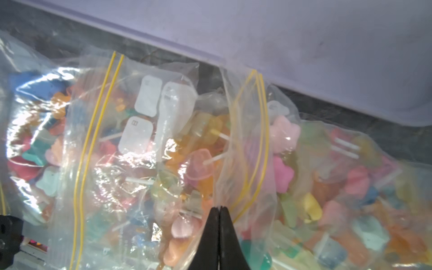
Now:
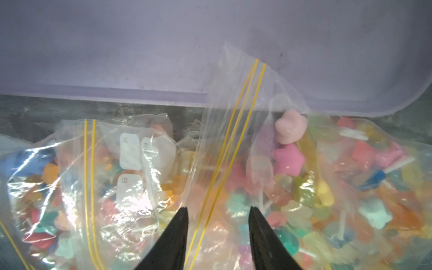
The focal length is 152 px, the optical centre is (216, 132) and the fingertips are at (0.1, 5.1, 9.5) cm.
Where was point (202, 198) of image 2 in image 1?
[208, 165]
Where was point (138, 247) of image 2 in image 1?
[129, 199]
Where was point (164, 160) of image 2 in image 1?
[182, 111]
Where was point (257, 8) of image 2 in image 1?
out of view
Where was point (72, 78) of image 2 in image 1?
[109, 13]
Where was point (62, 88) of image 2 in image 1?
[98, 20]
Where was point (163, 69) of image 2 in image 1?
[202, 27]
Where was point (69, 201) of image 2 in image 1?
[70, 133]
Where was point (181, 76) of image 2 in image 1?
[218, 38]
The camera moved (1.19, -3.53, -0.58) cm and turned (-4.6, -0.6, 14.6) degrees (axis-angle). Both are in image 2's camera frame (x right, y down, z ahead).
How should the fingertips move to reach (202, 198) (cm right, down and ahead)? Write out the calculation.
Same point in image 1: (208, 165)
Lens distortion: small
Corrected for the turn = (208, 165) rotated by (4.6, 0.6, -14.6) degrees = (217, 153)
Disparity in y = 153 - 198 = -45 px
Pixels from centre = 153 - 132 = 21 px
Depth = (focal length * move down - pixels from centre * move ahead) / disparity = (152 * (-3.53) - 21 * (-0.58)) / (-45) = (-536.56 - (-12.18)) / (-45) = -524.38 / (-45) = 11.7 cm
Right of the camera: about -1.0 cm
Down from the camera: about 4.8 cm
From the fingertips = (right, down, depth) - fingertips = (-1.0, 4.8, 11.7) - (0.1, 5.1, 9.5) = (-1.1, -0.3, 2.2) cm
If I closed now, would that point be between the fingertips? no
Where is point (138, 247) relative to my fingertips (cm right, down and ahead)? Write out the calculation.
Same point in image 1: (129, 199)
Lens distortion: small, but non-square pixels can throw off triangulation
Depth: about 12.7 cm
Right of the camera: about -6.5 cm
Down from the camera: about 9.1 cm
From the fingertips = (right, down, depth) - fingertips = (-6.5, 9.1, 12.7) - (0.1, 5.1, 9.5) = (-6.6, 4.0, 3.2) cm
If I closed now, would that point be between the fingertips? no
